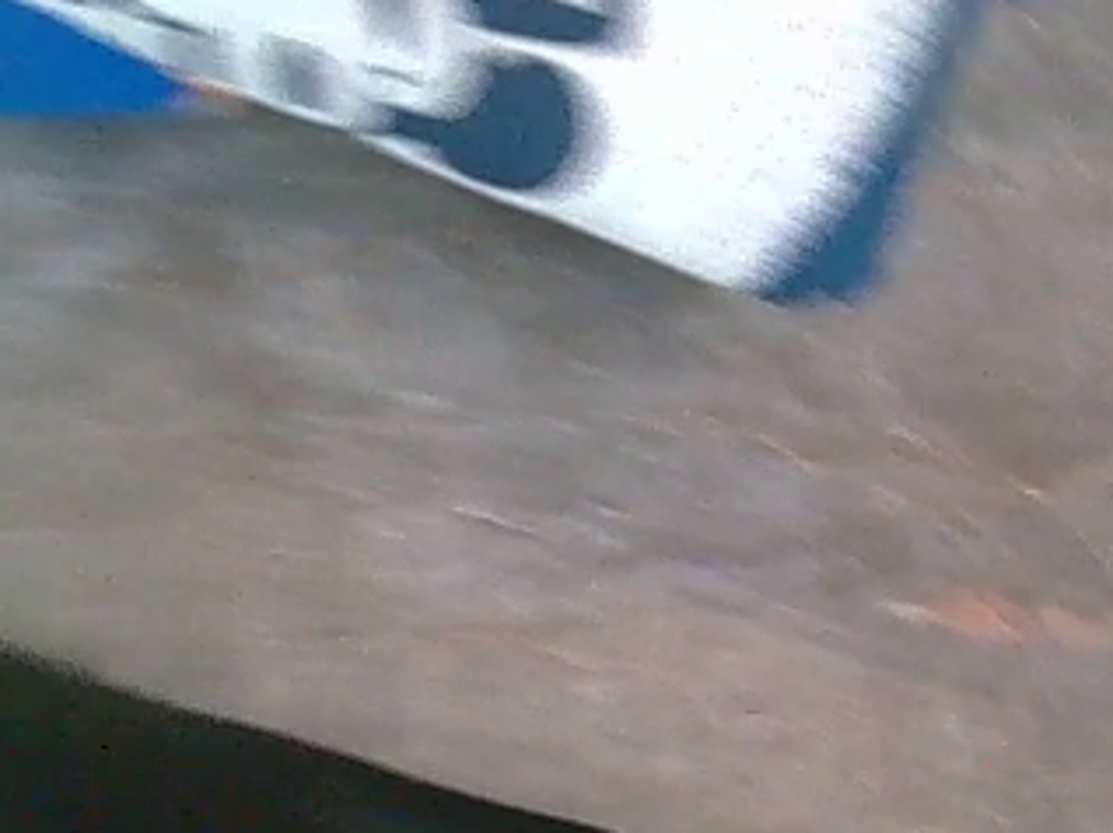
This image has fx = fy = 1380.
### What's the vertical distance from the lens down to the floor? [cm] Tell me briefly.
It's 24.6 cm up.

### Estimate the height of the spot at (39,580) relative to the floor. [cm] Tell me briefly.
Its height is 0.0 cm.

